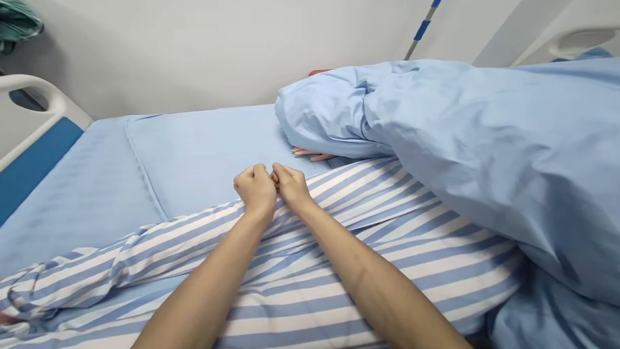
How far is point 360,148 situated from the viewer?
1.666 ft

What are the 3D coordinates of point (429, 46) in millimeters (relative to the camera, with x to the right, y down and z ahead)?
(624, -877, 1093)

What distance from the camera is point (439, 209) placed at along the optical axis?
0.443m

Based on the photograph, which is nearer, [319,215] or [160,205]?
[319,215]

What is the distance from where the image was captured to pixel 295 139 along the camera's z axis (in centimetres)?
59.0

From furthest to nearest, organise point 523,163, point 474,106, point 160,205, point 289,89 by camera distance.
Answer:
point 289,89 > point 160,205 > point 474,106 > point 523,163

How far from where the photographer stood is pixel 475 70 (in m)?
0.365

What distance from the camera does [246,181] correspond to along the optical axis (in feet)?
1.091

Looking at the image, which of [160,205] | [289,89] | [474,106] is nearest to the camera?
[474,106]

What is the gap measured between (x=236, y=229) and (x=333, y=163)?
1.361 ft

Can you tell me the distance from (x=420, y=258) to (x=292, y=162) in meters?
0.392

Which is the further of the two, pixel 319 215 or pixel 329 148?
pixel 329 148

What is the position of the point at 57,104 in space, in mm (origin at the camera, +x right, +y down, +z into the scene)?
(-774, -272, 521)

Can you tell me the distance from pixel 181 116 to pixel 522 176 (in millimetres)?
892

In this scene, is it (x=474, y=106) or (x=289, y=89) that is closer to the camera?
(x=474, y=106)

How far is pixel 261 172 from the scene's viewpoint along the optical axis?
1.107 ft

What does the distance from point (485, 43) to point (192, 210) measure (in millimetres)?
1450

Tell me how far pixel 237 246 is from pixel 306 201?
13.1 cm

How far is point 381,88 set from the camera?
40.9cm

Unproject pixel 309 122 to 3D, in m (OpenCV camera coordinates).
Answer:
(-0.003, -0.167, 0.512)

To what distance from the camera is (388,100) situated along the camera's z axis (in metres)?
0.388

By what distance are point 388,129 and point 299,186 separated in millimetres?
198

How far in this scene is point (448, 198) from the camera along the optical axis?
390 mm
